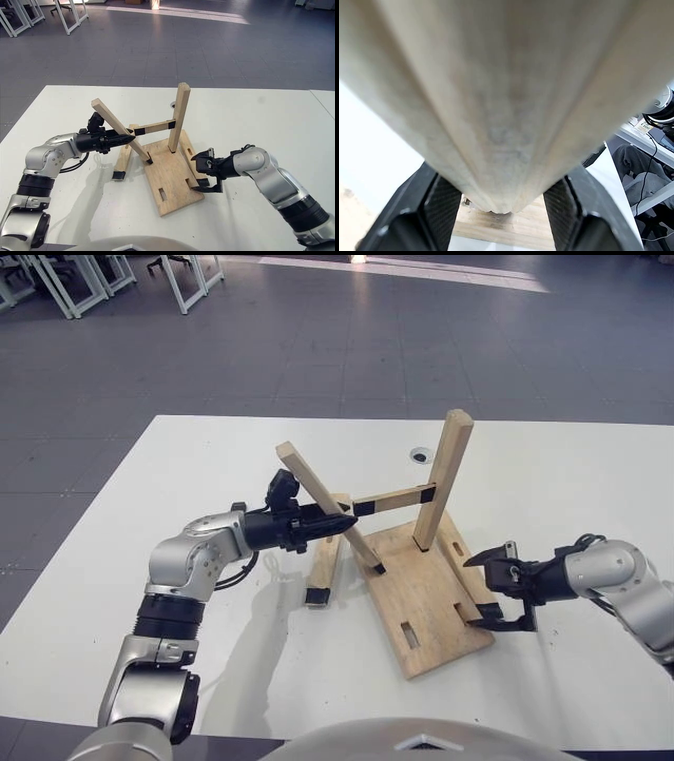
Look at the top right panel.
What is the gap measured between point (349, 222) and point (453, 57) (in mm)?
184

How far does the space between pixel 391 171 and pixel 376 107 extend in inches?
7.25

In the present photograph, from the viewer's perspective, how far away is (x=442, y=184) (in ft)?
0.21

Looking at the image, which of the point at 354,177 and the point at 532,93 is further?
the point at 354,177

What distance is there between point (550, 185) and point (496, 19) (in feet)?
0.21

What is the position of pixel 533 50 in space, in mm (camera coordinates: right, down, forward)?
(5, -15, 28)

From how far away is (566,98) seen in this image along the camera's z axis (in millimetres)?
35

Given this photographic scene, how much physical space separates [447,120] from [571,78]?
3.0 centimetres

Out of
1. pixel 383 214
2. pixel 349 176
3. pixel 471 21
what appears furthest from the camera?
pixel 349 176

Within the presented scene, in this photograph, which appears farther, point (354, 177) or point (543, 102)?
point (354, 177)

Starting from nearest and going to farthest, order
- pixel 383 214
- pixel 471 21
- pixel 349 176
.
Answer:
1. pixel 471 21
2. pixel 383 214
3. pixel 349 176

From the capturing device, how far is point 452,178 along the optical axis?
0.07 metres

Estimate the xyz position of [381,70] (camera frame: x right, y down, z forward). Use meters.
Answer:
(-0.025, -0.012, 0.031)

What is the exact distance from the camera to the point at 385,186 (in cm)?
16.7

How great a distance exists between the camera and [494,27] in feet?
0.09

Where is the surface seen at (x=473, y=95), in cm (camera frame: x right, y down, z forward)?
(-0.7, -0.8, 3.4)

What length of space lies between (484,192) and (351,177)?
0.17 metres

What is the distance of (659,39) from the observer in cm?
2.8

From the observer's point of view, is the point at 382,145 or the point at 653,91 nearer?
the point at 653,91

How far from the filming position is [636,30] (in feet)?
0.09

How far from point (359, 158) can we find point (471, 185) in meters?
0.18

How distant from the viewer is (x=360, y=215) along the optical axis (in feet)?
0.46

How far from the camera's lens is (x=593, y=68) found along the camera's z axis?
3.1 cm
